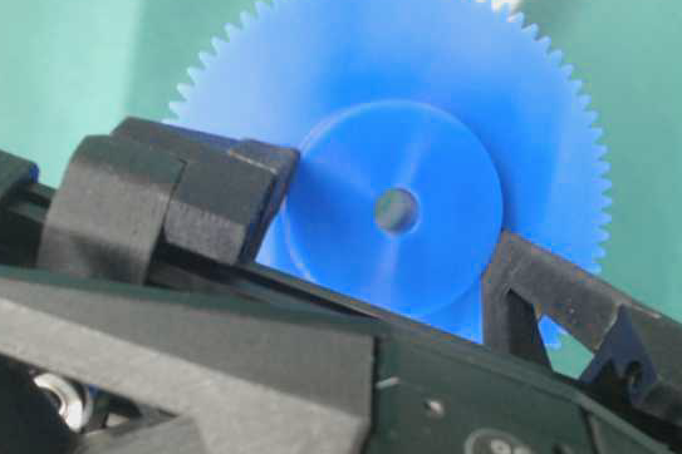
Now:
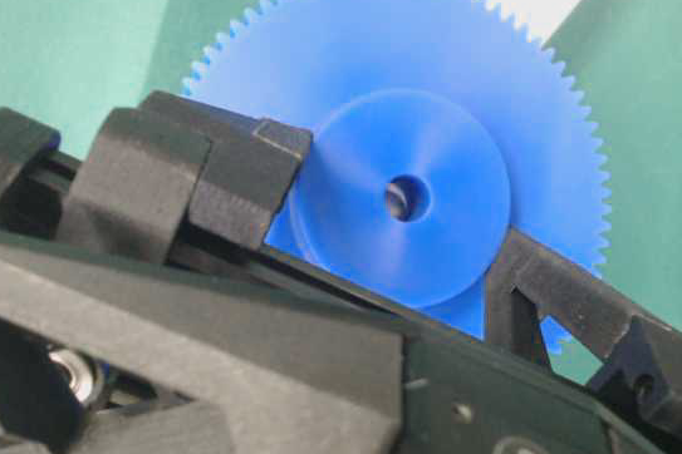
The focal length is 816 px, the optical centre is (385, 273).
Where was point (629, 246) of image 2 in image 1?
[616, 237]
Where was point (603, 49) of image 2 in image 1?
[579, 41]
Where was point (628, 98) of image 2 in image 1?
[607, 89]
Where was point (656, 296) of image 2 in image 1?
[645, 286]
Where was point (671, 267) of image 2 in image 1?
[659, 256]
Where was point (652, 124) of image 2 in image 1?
[633, 114]
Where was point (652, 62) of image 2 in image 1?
[630, 51]
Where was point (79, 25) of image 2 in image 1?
[59, 50]
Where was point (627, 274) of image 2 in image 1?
[615, 265]
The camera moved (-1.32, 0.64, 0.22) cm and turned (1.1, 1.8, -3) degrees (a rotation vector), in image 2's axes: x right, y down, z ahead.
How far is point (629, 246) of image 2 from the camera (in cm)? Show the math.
Match in image 1: (616, 237)
Lens distortion: small
With the camera's turn undone = (616, 237) rotated by (-1.1, -1.8, 3) degrees = (590, 264)
Parallax in x = 590 - 629 = -39 px
Pixels from centre = 590 - 385 = 205 px
Depth = (focal length * move right - pixels from centre * move ahead) / parallax = (816 * (-1.32) - 205 * 0.22) / (-39) = (-1077.12 - 45.1) / (-39) = -1122.22 / (-39) = 28.8 cm
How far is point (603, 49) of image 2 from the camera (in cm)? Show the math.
Match in image 1: (579, 41)
Lens distortion: small
With the camera's turn undone = (579, 41) rotated by (-1.1, -1.8, 3) degrees = (562, 69)
Parallax in x = 562 - 603 = -41 px
Pixels from centre = 562 - 385 = 177 px
Depth = (focal length * move right - pixels from centre * move ahead) / parallax = (816 * (-1.32) - 177 * 0.22) / (-41) = (-1077.12 - 38.94) / (-41) = -1116.06 / (-41) = 27.2 cm
